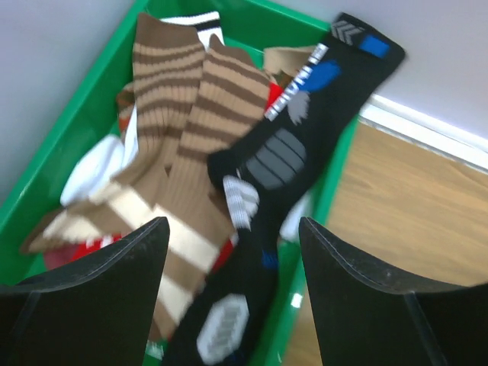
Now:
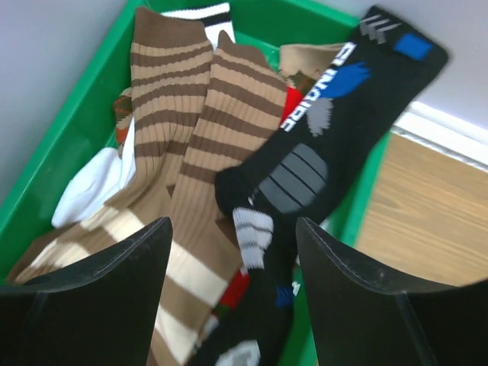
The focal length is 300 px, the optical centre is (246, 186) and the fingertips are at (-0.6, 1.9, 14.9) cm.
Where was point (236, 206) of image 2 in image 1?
[226, 183]
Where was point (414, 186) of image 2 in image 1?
[383, 169]
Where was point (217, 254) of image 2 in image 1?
[210, 224]
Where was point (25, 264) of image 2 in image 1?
[37, 234]
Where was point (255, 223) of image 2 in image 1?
[243, 197]
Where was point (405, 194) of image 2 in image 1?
[375, 176]
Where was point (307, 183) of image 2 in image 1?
[288, 163]
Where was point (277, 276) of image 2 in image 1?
[263, 242]
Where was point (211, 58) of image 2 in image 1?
[203, 56]
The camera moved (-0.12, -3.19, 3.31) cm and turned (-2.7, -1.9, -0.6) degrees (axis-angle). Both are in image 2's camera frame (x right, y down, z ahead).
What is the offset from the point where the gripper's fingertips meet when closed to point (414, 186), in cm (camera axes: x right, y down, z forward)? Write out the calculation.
Match in image 1: (383, 169)
Lens distortion: small
With the camera's turn undone = (383, 169) rotated by (2.7, 1.9, 0.6) degrees = (396, 156)
Disparity in y = 156 - 186 = -30 px
Pixels from centre = 156 - 186 = -30 px
Depth = (focal length * move down - pixels from centre * move ahead) / disparity = (300 * (-3.19) - (-30) * 3.31) / (-30) = (-957 - (-99.3)) / (-30) = -857.7 / (-30) = 28.6 cm
Right of the camera ~ 16.3 cm
Down from the camera ~ 0.0 cm
Offset = (right, down, depth) - fingertips = (16.3, 0.0, 28.6) - (-0.6, 1.9, 14.9) = (16.9, -1.9, 13.7) cm
Between the fingers? no
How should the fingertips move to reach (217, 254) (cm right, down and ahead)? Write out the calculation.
Match in image 1: (210, 224)
Lens distortion: small
With the camera's turn undone = (210, 224) rotated by (2.7, 1.9, 0.6) degrees = (220, 209)
Disparity in y = 209 - 254 = -45 px
Pixels from centre = 209 - 186 = 23 px
Depth = (focal length * move down - pixels from centre * move ahead) / disparity = (300 * (-3.19) - 23 * 3.31) / (-45) = (-957 - 76.13) / (-45) = -1033.13 / (-45) = 23.0 cm
Right of the camera = (x - centre x) * depth / focal length = (217 - 246) * 23.0 / 300 = -2.2 cm
Down from the camera = (y - centre y) * depth / focal length = (254 - 186) * 23.0 / 300 = 5.2 cm
Offset = (right, down, depth) - fingertips = (-2.2, 5.2, 23.0) - (-0.6, 1.9, 14.9) = (-1.6, 3.3, 8.1) cm
Between the fingers? no
